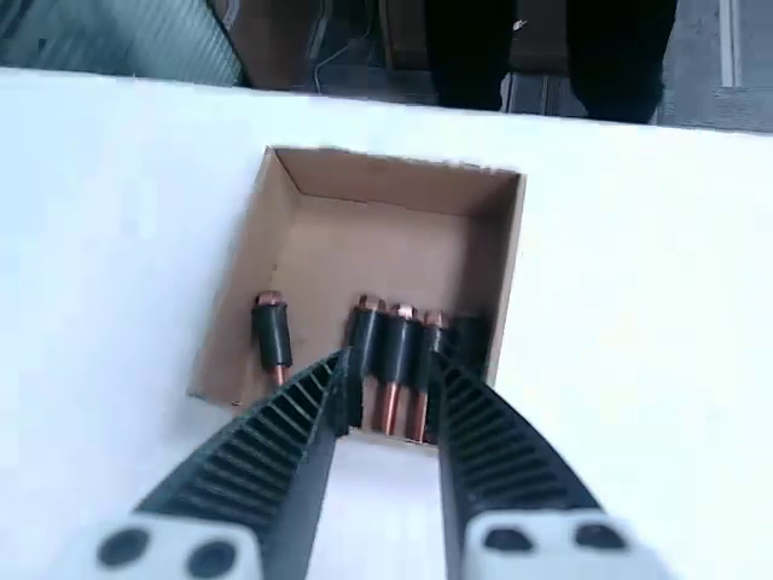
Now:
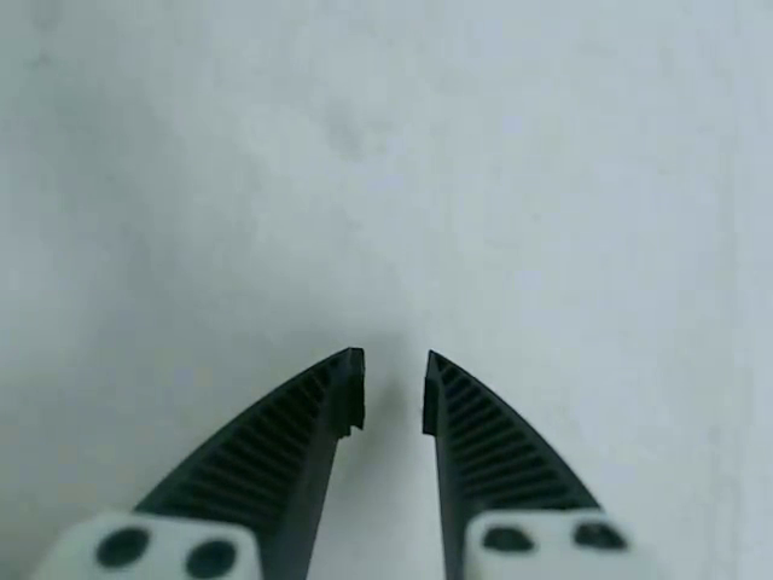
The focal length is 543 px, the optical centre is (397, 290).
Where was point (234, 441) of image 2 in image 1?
on the gripper
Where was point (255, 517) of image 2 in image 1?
on the gripper
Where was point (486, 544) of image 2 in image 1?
on the gripper
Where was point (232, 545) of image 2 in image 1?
on the gripper
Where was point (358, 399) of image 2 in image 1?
on the gripper
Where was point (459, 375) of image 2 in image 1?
on the gripper
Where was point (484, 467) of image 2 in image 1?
on the gripper
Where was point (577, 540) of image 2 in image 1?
on the gripper
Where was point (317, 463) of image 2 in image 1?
on the gripper
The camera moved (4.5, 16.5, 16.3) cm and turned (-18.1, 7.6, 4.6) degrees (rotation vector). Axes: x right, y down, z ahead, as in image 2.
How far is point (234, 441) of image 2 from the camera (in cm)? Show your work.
Match in image 1: it moves with the camera, so can't triangulate
Depth ≈ 9.9 cm
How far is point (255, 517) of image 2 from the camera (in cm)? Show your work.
Match in image 1: it moves with the camera, so can't triangulate
Depth ≈ 8.4 cm
